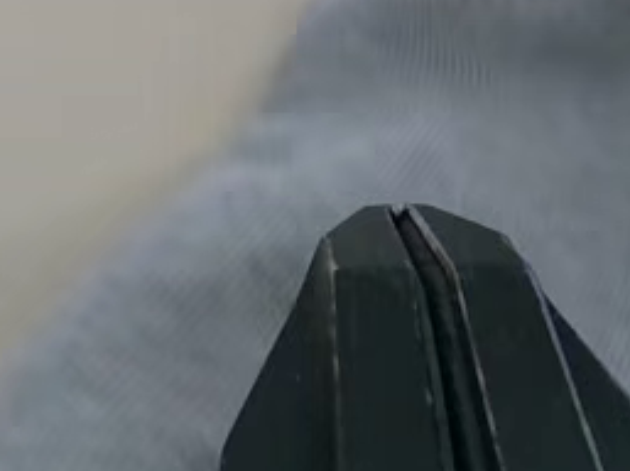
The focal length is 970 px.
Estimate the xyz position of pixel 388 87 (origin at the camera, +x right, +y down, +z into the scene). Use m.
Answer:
(0.013, -0.026, 0.167)

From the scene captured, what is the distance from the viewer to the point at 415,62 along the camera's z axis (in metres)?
0.170

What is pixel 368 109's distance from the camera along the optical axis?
0.163 meters

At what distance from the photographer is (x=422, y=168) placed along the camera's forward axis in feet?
0.492

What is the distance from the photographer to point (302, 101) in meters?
0.169

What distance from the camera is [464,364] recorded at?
0.069 m

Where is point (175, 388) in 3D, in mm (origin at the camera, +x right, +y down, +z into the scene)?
(-15, 16, 105)

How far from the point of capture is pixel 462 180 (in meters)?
0.149

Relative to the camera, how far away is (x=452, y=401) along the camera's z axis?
6.7 centimetres

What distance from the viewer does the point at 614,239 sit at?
0.477 ft

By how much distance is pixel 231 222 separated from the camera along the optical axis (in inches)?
5.02
